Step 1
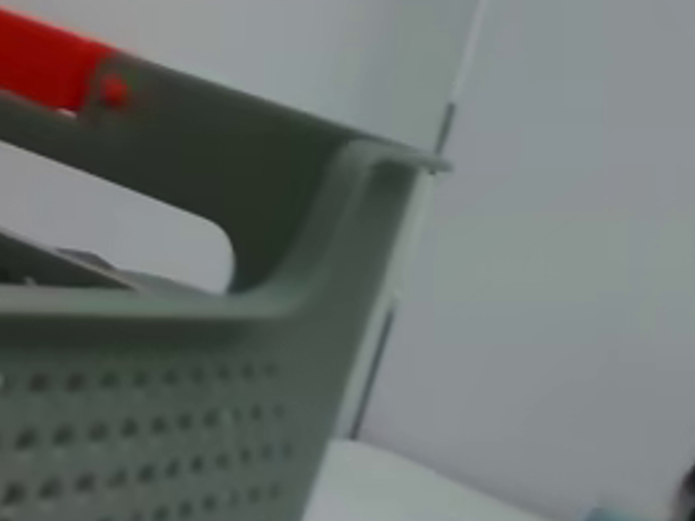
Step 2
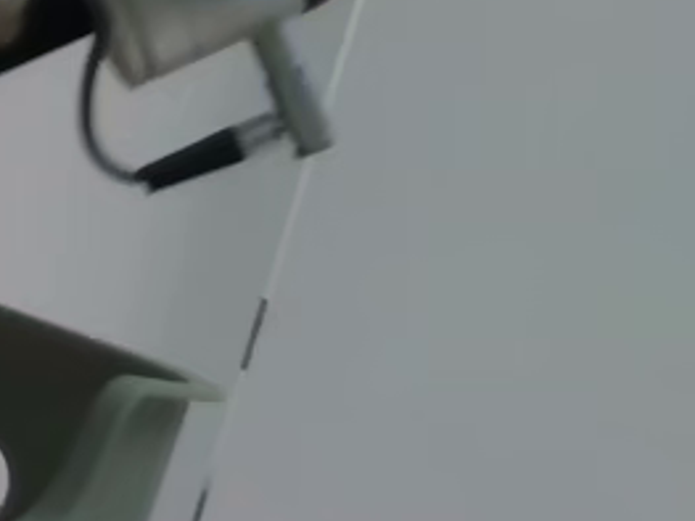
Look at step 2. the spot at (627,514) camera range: 88.0 centimeters
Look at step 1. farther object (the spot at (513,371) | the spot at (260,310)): the spot at (513,371)
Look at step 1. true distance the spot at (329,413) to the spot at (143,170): 11.4 centimeters
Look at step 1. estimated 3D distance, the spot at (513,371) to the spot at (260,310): 61.8 centimeters
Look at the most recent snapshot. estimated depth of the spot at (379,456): 93.4 centimeters
